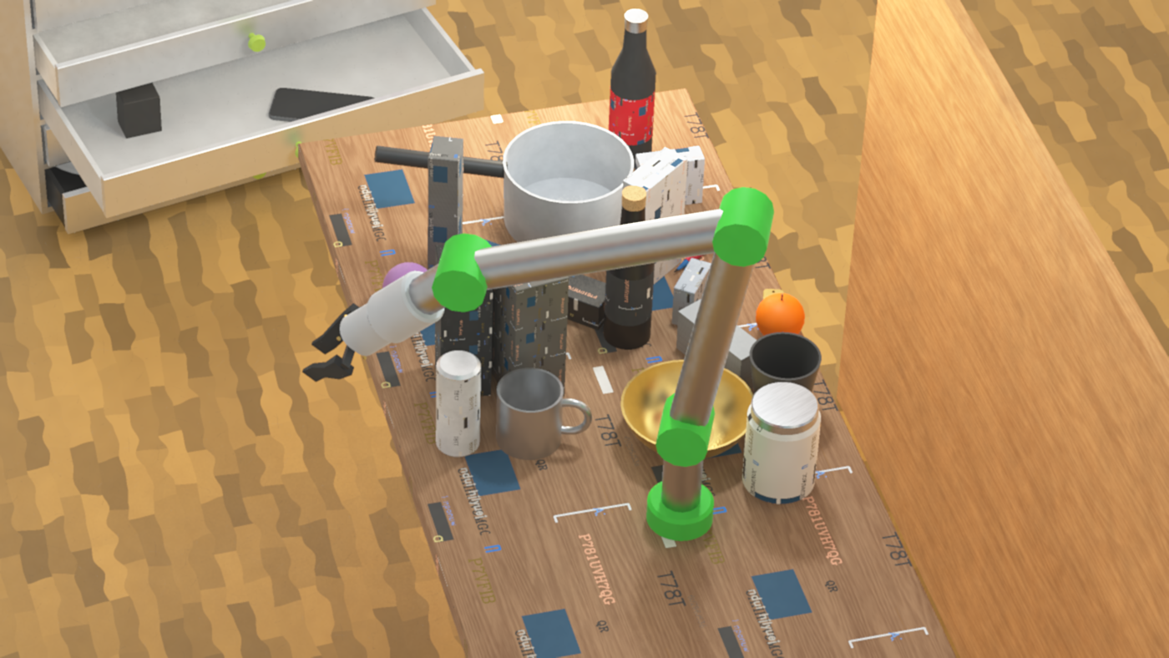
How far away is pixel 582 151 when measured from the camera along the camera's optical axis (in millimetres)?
4770

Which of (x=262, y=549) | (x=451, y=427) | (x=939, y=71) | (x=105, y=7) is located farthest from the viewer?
(x=105, y=7)

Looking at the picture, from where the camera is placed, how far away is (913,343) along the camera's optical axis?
5.043m

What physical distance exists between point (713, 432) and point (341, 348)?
1199 mm

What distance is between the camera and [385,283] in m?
4.560

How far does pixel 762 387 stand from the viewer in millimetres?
4312

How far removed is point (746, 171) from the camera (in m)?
5.860

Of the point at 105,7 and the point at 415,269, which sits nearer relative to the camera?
the point at 415,269

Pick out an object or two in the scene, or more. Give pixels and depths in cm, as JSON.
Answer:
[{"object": "bottle", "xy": [630, 286], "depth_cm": 448.1}, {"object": "box", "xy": [690, 286], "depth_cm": 455.2}]

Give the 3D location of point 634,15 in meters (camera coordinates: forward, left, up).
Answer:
(4.697, -0.065, 0.409)

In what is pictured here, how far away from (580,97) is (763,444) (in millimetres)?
1800

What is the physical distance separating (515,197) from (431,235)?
0.129 meters

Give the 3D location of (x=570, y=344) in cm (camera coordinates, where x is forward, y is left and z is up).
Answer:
(455.5, 1.7, -2.0)

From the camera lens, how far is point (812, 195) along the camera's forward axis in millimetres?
5818

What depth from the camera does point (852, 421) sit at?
17.698ft

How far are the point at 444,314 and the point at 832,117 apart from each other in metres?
1.731

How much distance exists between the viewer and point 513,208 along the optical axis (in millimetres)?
4672

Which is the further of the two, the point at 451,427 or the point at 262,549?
the point at 262,549
